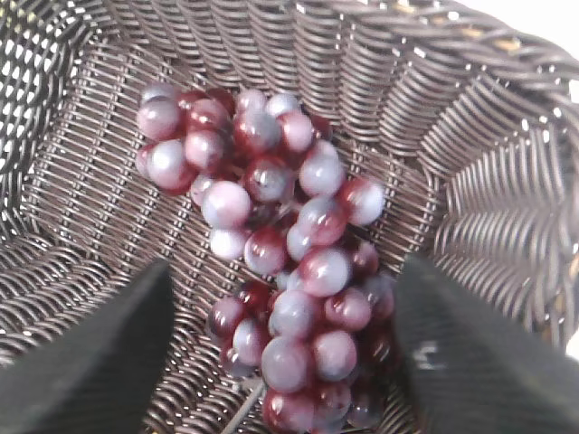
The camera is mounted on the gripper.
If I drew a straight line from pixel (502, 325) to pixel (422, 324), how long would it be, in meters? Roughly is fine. About 0.03 meters.
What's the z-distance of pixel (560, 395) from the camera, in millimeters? About 61 millimeters.
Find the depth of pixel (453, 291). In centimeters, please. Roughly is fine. About 10 centimeters.
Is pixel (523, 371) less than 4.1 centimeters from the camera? No.
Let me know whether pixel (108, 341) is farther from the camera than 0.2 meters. No.
